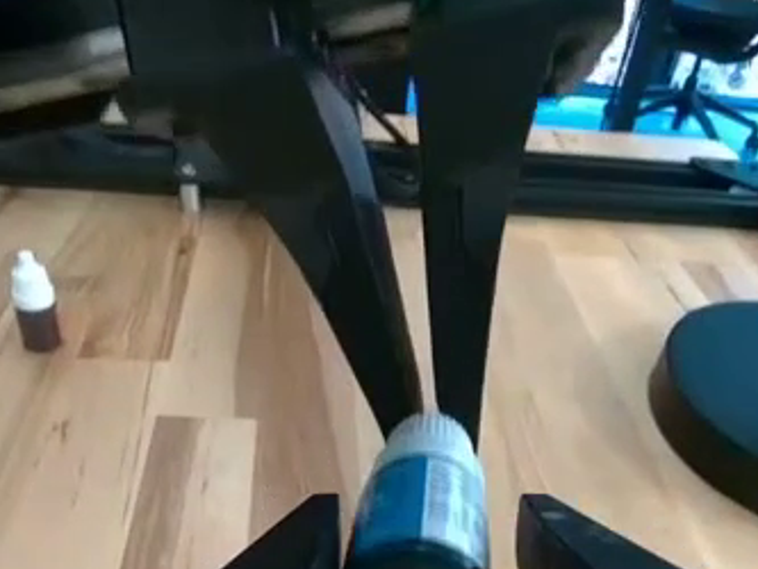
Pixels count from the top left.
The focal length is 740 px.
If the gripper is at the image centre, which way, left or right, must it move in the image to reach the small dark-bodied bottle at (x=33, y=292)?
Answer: left
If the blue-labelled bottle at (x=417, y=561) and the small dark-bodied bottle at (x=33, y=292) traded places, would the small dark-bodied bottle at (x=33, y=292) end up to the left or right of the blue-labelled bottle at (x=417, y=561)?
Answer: right
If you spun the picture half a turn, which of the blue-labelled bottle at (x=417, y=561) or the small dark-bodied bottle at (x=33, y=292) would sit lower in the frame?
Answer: the small dark-bodied bottle
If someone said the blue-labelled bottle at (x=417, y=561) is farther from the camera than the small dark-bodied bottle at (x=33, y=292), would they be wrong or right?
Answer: wrong
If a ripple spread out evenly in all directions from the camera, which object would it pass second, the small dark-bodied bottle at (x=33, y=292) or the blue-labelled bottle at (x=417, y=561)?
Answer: the small dark-bodied bottle
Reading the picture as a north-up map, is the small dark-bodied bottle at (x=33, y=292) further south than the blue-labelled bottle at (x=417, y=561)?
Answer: no
